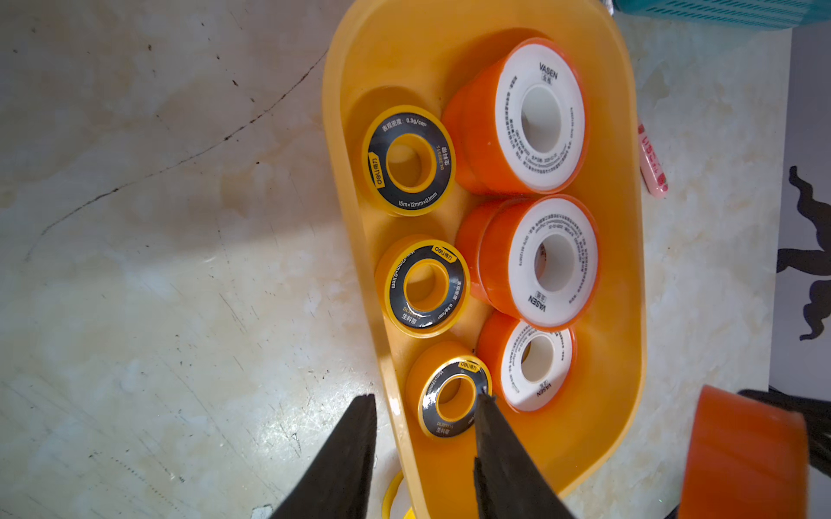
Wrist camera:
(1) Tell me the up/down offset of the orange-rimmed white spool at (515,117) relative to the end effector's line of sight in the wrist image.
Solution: Up 3.1 inches.
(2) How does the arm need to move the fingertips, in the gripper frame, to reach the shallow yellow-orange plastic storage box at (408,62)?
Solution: Left 0.2 inches, up 4.0 inches, forward 4.4 inches.
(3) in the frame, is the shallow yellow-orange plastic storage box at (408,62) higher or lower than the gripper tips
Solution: Higher.
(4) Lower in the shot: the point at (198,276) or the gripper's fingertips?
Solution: The gripper's fingertips.
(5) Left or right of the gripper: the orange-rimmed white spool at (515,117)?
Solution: Right.
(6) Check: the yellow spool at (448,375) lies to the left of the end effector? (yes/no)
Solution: No.
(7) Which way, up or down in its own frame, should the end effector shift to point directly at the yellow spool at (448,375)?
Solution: Down.
